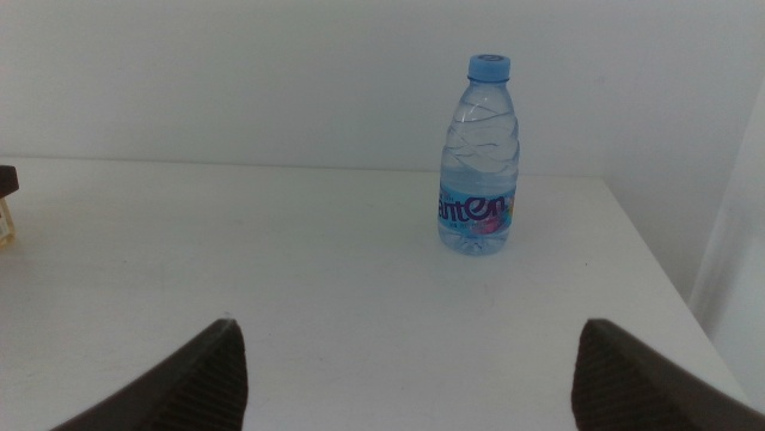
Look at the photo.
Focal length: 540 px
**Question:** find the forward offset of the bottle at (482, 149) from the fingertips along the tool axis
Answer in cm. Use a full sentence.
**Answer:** In the gripper's forward direction, the gap from the tips to the bottle at (482, 149) measures 32.0 centimetres.

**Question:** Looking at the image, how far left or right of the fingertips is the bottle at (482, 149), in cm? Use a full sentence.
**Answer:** Lining my fingers up with the bottle at (482, 149) takes a sideways move of 7.1 centimetres right.

